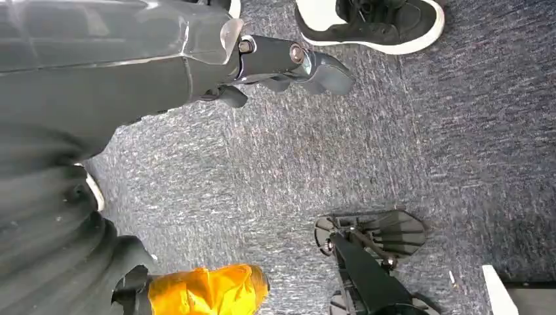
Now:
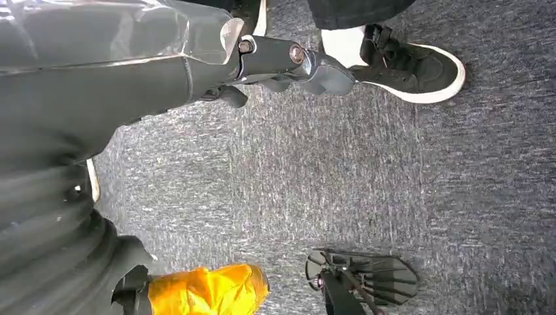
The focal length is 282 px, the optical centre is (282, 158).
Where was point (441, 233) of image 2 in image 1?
[441, 179]
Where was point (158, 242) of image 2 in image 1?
[169, 237]
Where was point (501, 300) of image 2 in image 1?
[507, 233]
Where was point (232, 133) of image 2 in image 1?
[224, 117]
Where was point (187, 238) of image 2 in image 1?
[196, 228]
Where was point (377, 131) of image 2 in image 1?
[366, 90]
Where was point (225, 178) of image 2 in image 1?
[224, 162]
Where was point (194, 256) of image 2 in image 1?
[206, 245]
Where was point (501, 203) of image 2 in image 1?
[496, 139]
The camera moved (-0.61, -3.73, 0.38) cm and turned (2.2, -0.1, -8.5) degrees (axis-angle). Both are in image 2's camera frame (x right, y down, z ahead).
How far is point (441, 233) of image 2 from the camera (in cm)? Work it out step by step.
Same point in image 1: (441, 179)
Lens distortion: small
With the camera's turn undone = (441, 179) rotated by (-2.2, 0.1, 8.5) degrees = (437, 213)
Shift in y = 213 − 233 = -20 px
Pixels from centre = 213 − 158 = 55 px
Depth = (focal length × move down − pixels from centre × move ahead) ÷ shift = (282 × (-3.73) − 55 × 0.38) ÷ (-20) = (-1051.86 − 20.9) ÷ (-20) = -1072.76 ÷ (-20) = 53.6 cm
